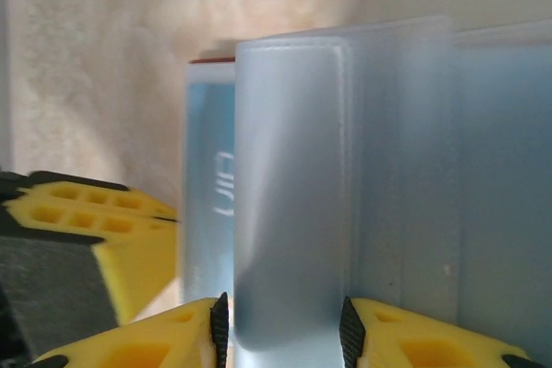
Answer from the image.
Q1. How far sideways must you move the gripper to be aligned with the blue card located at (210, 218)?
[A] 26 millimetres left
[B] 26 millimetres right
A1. A

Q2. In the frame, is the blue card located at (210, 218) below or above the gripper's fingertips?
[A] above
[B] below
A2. A

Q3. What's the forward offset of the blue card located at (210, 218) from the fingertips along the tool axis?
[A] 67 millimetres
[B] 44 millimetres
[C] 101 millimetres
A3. B

